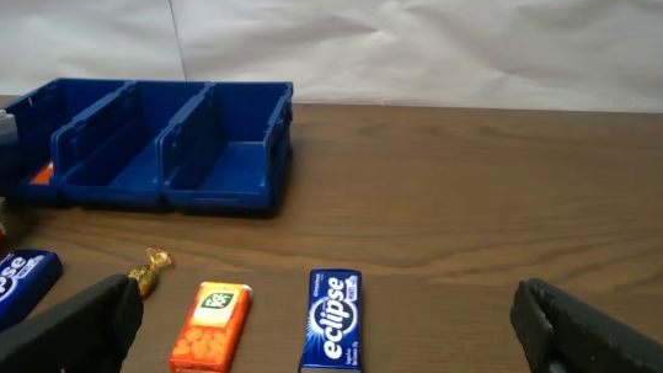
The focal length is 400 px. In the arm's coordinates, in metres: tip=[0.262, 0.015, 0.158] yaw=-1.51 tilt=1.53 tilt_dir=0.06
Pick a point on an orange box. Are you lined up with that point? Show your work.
Orange box: pixel (204, 347)
Going straight down, the gripper lands: below the picture
Error right in the picture ≈ -0.083 m
Error up in the picture ≈ 0.084 m
Picture right, in the arm's axes = (cos(yaw), sin(yaw)) = (cos(-1.51), sin(-1.51)) = (0.061, -0.998)
Picture up, in the arm's axes = (-sin(yaw), cos(yaw)) = (0.998, 0.061)
Move = error right * picture right + error up * picture up = -0.083 * (0.061, -0.998) + 0.084 * (0.998, 0.061) = (0.079, 0.088) m
Goal = tip + move = (0.262, 0.015) + (0.079, 0.088) = (0.341, 0.103) m
Distance to move = sqrt(0.079^2 + 0.088^2) = 0.118 m
Lined up (within 0.02 m)? 0.118 >= 0.02, so no
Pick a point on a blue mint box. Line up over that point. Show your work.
Blue mint box: pixel (333, 336)
Going straight down, the gripper lands: below the picture
Error right in the picture ≈ -0.002 m
Error up in the picture ≈ 0.088 m
Picture right, in the arm's axes = (cos(yaw), sin(yaw)) = (cos(-1.51), sin(-1.51)) = (0.061, -0.998)
Picture up, in the arm's axes = (-sin(yaw), cos(yaw)) = (0.998, 0.061)
Move = error right * picture right + error up * picture up = -0.002 * (0.061, -0.998) + 0.088 * (0.998, 0.061) = (0.088, 0.007) m
Goal = tip + move = (0.262, 0.015) + (0.088, 0.007) = (0.350, 0.022) m
Distance to move = sqrt(0.088^2 + 0.007^2) = 0.088 m
Lined up to begin with (within 0.02 m)? 0.088 >= 0.02, so no
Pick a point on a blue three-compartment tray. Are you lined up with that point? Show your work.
Blue three-compartment tray: pixel (126, 137)
Going straight down, the gripper lands: below the picture
Error right in the picture ≈ -0.245 m
Error up in the picture ≈ 0.336 m
Picture right, in the arm's axes = (cos(yaw), sin(yaw)) = (cos(-1.51), sin(-1.51)) = (0.061, -0.998)
Picture up, in the arm's axes = (-sin(yaw), cos(yaw)) = (0.998, 0.061)
Move = error right * picture right + error up * picture up = -0.245 * (0.061, -0.998) + 0.336 * (0.998, 0.061) = (0.320, 0.265) m
Goal = tip + move = (0.262, 0.015) + (0.320, 0.265) = (0.582, 0.280) m
Distance to move = sqrt(0.320^2 + 0.265^2) = 0.415 m
Lined up (within 0.02 m)? 0.415 >= 0.02, so no
